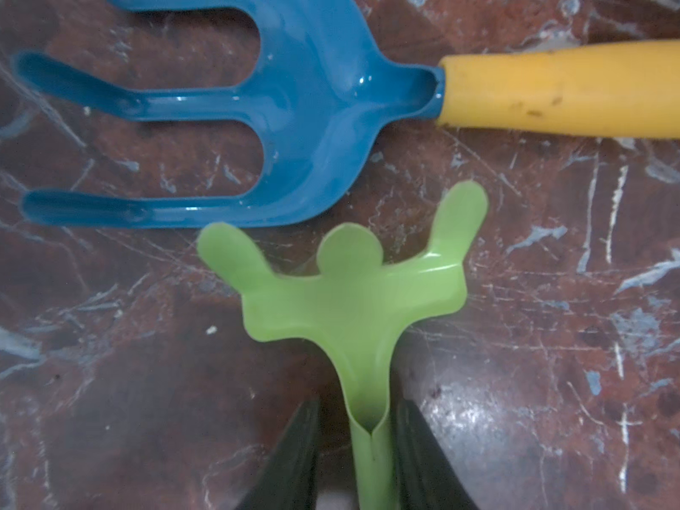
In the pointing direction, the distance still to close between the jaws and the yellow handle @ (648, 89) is 1.0 inches.
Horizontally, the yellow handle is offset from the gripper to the right.
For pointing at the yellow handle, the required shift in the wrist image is up.
